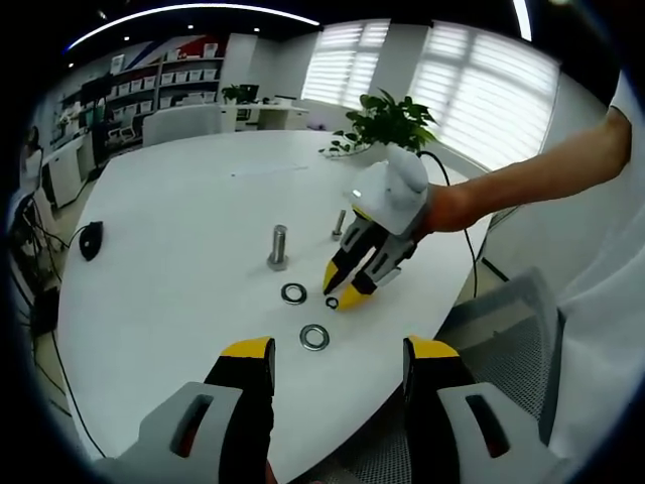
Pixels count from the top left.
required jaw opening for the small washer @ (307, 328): 4 cm
